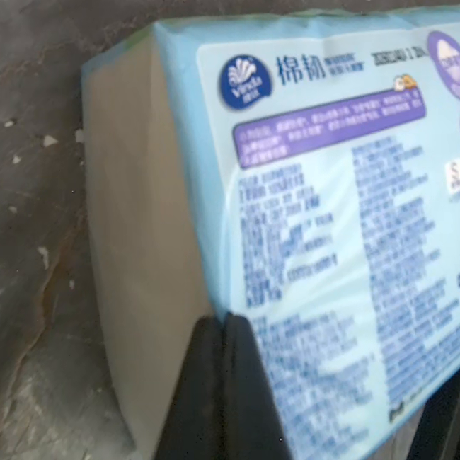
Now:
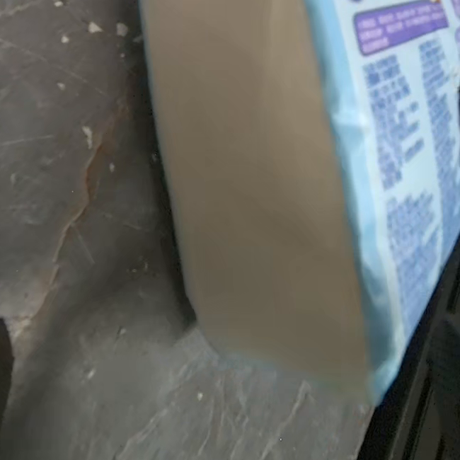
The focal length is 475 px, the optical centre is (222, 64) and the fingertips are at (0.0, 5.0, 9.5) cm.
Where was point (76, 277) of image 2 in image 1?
[33, 408]
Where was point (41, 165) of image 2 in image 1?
out of view
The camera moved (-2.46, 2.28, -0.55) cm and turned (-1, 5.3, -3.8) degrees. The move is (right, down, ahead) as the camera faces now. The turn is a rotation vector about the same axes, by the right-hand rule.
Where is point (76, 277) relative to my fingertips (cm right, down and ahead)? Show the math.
Match in image 1: (33, 408)
Lens distortion: small
Without the rotation = (33, 408) rotated by (1, -5.3, 3.8) degrees = (-41, 395)
Parallax in y = 395 - 277 = 118 px
Pixels from centre = 395 - 64 = 331 px
Depth = (focal length * move down - pixels from centre * move ahead) / parallax = (475 * 2.28 - 331 * (-0.55)) / 118 = (1083 - (-182.05)) / 118 = 1265.05 / 118 = 10.7 cm
Right of the camera ~ -3.3 cm
Down from the camera ~ 4.5 cm
From the fingertips = (right, down, depth) - fingertips = (-3.3, 4.5, 10.7) - (0.0, 5.0, 9.5) = (-3.3, -0.5, 1.2) cm
Would the fingertips close on that exact spot? maybe
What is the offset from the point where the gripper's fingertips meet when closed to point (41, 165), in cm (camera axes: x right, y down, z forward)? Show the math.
Match in image 1: out of view, so can't triangulate
Estimated depth ~ 11.2 cm
Right of the camera ~ -4.3 cm
Down from the camera ~ 2.2 cm
From the fingertips = (right, down, depth) - fingertips = (-4.3, 2.2, 11.2) - (0.0, 5.0, 9.5) = (-4.3, -2.8, 1.7) cm
Would the fingertips close on that exact spot? no
